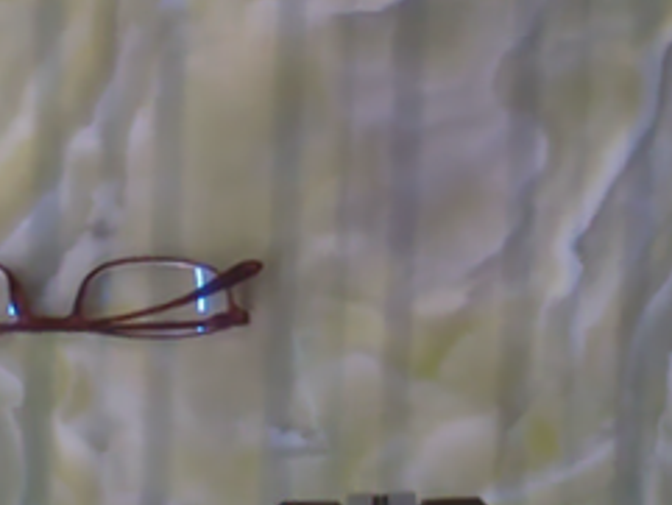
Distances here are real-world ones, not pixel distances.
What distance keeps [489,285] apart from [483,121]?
0.181 feet

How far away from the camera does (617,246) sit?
41.9 cm

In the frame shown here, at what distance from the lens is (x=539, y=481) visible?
1.405ft

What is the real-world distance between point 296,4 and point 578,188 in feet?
0.369

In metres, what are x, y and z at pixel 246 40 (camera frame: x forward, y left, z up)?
(0.416, 0.030, 0.070)

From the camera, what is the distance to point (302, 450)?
1.411ft

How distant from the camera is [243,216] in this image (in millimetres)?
423

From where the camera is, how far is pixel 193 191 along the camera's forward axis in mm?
422

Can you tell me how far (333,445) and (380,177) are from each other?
9.2 cm

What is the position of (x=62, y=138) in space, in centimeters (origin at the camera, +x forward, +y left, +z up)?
(42.2, 9.0, 3.8)

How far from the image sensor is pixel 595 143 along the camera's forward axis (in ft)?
1.365

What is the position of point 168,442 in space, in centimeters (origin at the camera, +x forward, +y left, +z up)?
(43.1, 5.6, -6.3)

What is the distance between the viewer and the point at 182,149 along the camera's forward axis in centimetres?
42.1

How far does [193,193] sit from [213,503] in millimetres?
104

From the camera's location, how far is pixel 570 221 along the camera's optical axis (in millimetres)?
419

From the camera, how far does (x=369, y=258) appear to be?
0.423m

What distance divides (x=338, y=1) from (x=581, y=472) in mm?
178

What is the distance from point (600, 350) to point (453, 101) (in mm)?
97
